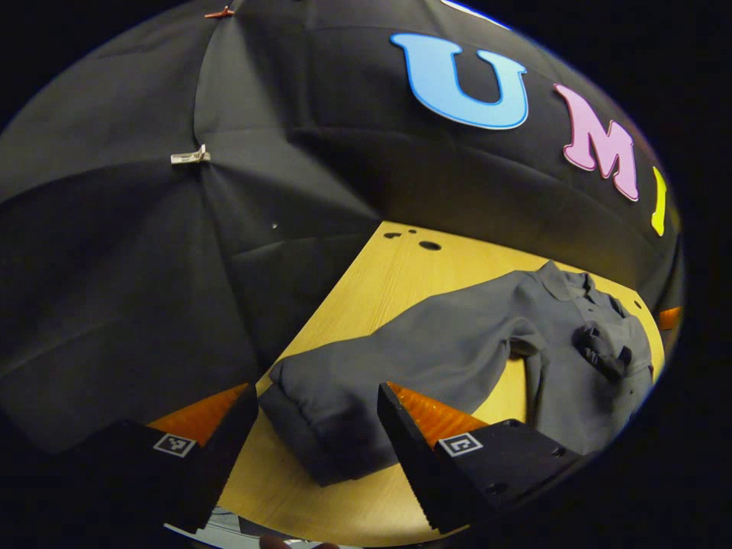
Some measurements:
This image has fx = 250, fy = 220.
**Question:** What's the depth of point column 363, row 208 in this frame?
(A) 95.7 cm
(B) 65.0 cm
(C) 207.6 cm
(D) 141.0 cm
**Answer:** B

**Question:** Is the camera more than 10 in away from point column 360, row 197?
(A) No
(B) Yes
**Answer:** B

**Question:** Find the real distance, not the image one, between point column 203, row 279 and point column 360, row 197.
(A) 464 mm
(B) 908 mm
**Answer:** A

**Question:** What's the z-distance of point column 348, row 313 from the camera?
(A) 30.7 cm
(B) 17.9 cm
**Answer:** A

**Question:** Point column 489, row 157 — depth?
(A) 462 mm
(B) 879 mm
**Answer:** A

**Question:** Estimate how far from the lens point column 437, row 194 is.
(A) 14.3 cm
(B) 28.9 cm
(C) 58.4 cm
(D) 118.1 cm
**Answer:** C

